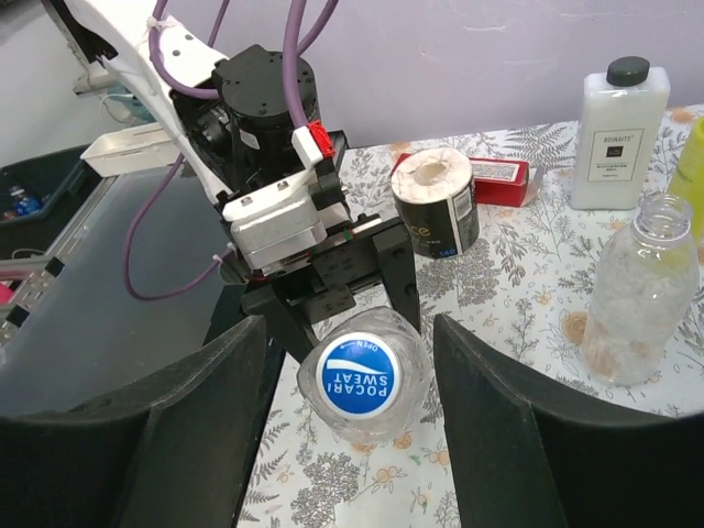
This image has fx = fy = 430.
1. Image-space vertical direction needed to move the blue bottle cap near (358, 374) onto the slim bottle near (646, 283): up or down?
up
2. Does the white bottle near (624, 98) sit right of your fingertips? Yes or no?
yes
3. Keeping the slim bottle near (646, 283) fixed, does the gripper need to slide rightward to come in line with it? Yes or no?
yes
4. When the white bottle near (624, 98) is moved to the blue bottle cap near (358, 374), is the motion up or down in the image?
down
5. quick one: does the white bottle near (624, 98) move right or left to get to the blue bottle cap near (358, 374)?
left
